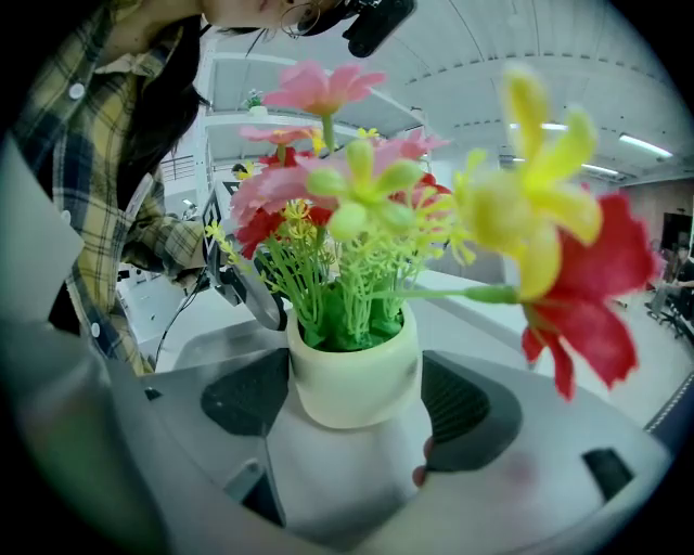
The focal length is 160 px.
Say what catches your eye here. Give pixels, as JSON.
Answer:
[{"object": "pot", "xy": [352, 373]}]

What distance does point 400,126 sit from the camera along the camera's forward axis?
1497 millimetres

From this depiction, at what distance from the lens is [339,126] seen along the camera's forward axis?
0.82m

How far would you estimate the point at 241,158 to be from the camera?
1010mm
